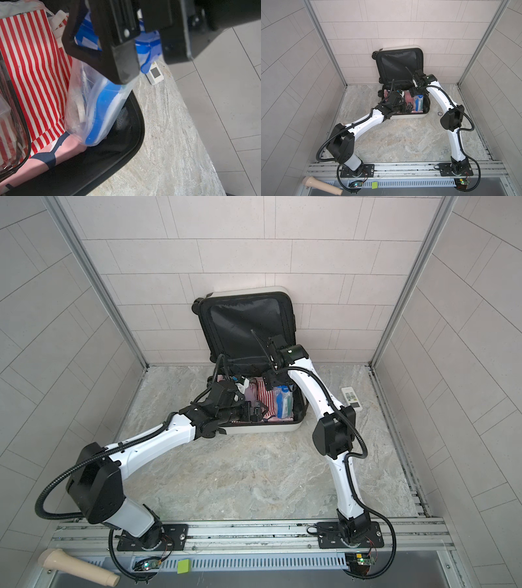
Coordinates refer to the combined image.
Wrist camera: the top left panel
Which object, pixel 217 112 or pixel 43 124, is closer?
pixel 43 124

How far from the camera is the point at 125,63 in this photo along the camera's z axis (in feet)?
0.342

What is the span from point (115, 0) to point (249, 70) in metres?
0.579

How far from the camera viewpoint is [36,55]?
200 millimetres

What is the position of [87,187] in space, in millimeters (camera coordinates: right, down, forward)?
(-45, 89, 162)

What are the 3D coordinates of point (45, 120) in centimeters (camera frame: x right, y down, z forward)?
(-10.7, 2.6, 18.4)

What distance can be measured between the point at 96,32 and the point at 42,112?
137 millimetres

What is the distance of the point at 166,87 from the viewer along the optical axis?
571mm

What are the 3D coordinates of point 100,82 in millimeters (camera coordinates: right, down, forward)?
(-28, -13, 148)

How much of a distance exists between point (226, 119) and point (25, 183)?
60.3 centimetres

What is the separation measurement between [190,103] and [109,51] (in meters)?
0.603

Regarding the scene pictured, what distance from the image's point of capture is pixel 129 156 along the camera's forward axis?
0.223m

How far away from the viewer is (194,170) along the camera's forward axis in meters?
0.517

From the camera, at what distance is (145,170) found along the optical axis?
0.386m

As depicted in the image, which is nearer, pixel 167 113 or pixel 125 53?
pixel 125 53

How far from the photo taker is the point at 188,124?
0.580 meters

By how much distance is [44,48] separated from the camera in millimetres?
206

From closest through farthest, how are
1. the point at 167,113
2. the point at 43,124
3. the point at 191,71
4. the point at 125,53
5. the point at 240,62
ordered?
the point at 125,53 → the point at 43,124 → the point at 167,113 → the point at 240,62 → the point at 191,71

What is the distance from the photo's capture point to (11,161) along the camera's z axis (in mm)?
126

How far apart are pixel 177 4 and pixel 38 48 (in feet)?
0.617

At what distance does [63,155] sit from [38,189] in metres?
0.054

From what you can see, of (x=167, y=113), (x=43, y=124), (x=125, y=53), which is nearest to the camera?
(x=125, y=53)

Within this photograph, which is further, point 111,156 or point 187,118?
point 187,118
